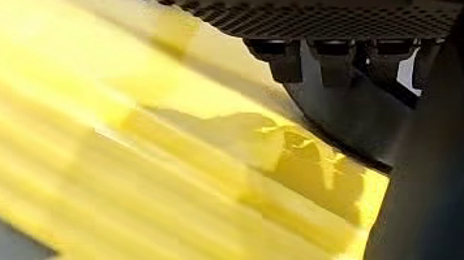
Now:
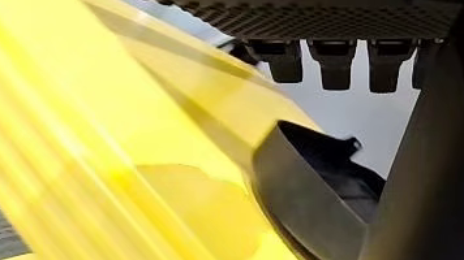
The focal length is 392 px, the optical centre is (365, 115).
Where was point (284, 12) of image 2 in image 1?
on the gripper
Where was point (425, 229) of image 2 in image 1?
on the gripper
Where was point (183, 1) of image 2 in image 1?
on the gripper
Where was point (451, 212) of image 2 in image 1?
on the gripper
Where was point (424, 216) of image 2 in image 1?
on the gripper
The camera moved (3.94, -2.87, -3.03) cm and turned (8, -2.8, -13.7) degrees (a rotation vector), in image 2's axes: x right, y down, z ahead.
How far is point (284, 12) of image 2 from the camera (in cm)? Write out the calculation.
In image 1: it moves with the camera, so can't triangulate
Depth by eye ≈ 7.7 cm
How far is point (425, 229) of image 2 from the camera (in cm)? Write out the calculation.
In image 1: it moves with the camera, so can't triangulate
Depth by eye ≈ 6.1 cm
